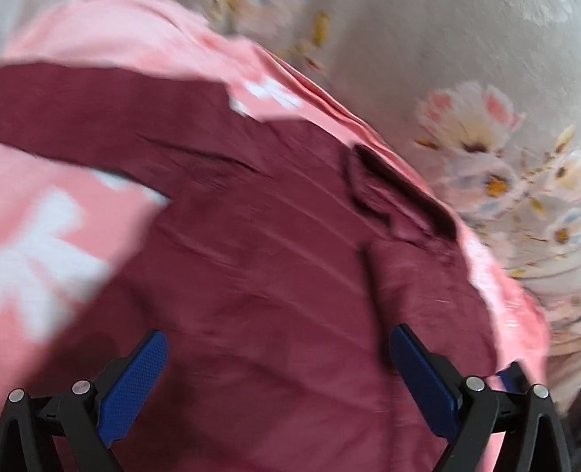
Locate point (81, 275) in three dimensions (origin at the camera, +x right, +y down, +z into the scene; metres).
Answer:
(-0.146, 0.026, 0.149)

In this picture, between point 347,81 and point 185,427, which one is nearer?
point 185,427

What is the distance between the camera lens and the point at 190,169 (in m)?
0.239

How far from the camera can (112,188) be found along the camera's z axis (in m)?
0.199

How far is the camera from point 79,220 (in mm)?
166

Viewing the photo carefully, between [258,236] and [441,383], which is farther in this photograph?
[258,236]

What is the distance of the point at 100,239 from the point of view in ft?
0.561

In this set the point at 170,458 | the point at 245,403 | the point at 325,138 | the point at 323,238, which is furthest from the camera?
the point at 325,138

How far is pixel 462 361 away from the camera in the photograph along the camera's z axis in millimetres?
275

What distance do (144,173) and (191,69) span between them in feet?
0.711

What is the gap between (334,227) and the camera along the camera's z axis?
0.991ft

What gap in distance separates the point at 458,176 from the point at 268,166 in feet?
1.396

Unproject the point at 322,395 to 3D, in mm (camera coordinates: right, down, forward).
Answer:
(25, 114, 171)

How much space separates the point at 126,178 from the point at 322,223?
20.5cm

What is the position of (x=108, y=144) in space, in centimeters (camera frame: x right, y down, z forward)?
(-17.2, -9.0, 20.8)

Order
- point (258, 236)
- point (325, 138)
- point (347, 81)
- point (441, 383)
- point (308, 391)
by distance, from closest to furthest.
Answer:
point (441, 383) < point (308, 391) < point (258, 236) < point (325, 138) < point (347, 81)

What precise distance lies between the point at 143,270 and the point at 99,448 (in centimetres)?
14.3

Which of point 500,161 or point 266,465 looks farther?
point 500,161

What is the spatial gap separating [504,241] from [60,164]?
0.871m

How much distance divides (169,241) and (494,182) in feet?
1.974

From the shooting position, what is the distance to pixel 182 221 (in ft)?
0.673

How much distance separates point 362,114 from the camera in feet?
1.572

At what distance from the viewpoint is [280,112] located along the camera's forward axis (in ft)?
1.346
